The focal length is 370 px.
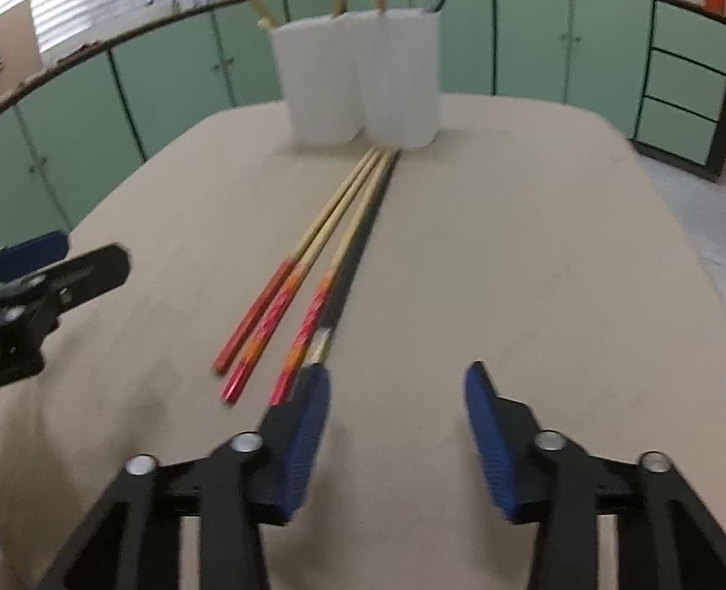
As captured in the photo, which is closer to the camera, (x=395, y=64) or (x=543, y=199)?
(x=543, y=199)

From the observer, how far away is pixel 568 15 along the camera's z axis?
41.88 inches

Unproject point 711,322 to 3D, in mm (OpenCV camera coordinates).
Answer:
(189, 19, 134)

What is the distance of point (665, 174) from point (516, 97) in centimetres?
82.2

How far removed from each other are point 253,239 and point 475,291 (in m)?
0.149

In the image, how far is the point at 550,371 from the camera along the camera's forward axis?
142mm

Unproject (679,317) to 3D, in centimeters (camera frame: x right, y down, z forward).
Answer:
(16.6, 1.5, 14.3)

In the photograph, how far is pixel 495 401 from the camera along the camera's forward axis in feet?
0.304

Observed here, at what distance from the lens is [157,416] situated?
0.154m

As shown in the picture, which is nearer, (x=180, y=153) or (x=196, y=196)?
(x=196, y=196)

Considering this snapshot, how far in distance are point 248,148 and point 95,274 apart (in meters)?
0.287

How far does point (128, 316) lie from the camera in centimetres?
20.6

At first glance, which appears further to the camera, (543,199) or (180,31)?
(180,31)

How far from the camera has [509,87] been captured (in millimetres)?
1509

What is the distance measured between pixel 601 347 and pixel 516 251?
0.076 meters

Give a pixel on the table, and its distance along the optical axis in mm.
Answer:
(548, 257), 189 mm

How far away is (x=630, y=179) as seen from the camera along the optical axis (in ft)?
0.778

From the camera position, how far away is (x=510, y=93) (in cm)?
152.9
